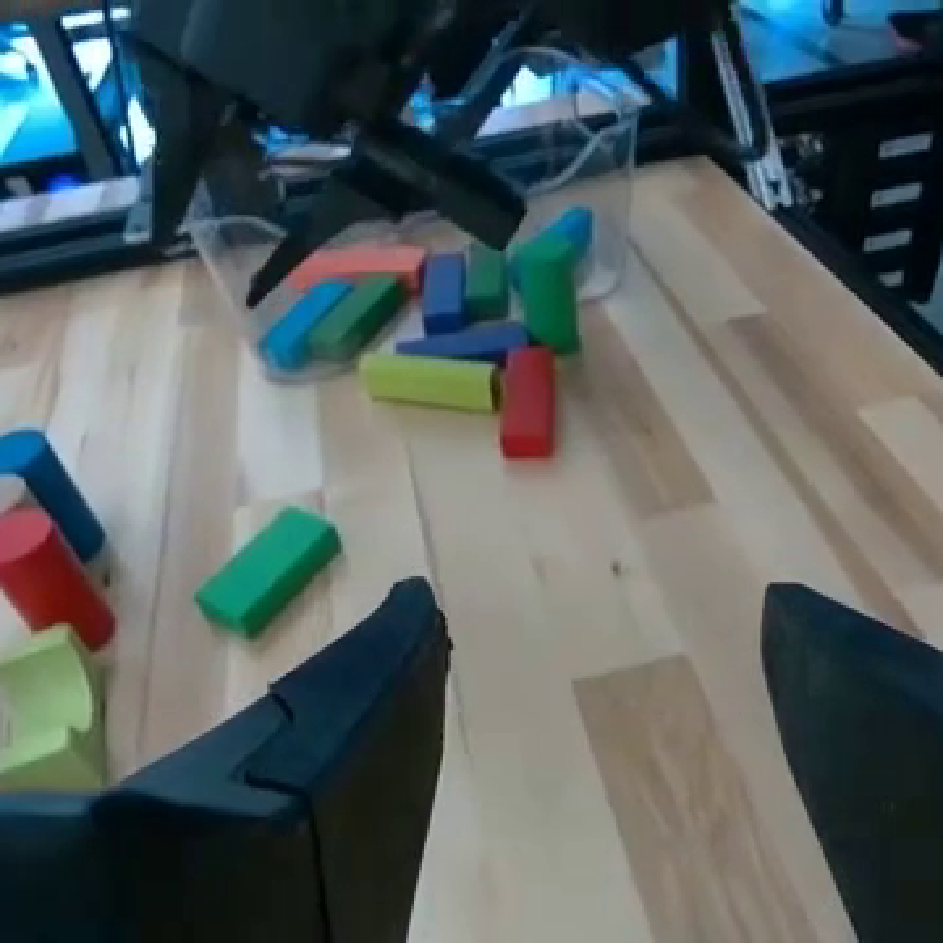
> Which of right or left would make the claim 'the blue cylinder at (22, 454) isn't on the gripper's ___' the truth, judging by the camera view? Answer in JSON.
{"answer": "right"}
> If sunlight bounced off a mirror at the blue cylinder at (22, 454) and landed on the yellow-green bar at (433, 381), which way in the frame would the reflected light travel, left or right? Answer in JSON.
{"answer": "right"}
